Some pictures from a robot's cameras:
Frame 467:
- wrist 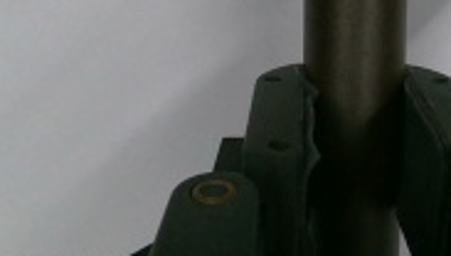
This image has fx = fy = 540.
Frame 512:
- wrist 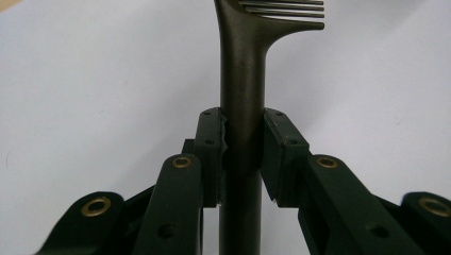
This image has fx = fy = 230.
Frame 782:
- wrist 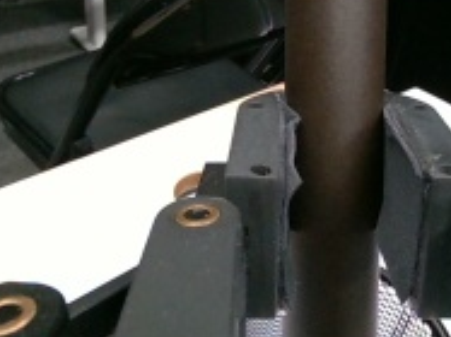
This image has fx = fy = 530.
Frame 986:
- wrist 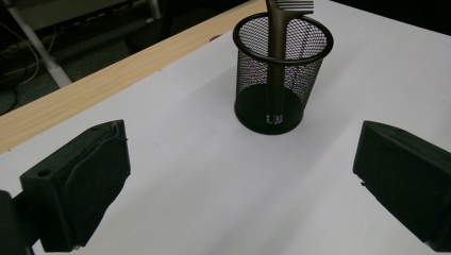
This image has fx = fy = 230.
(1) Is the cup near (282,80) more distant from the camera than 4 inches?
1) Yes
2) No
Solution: 1) Yes
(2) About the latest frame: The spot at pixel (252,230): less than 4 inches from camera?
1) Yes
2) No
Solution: 2) No
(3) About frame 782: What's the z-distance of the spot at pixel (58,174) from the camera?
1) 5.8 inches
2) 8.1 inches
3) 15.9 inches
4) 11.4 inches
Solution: 3) 15.9 inches
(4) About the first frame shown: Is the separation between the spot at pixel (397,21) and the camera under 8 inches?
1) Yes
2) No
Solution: 1) Yes
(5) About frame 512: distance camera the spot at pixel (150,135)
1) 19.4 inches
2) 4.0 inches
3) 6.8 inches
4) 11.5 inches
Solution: 3) 6.8 inches
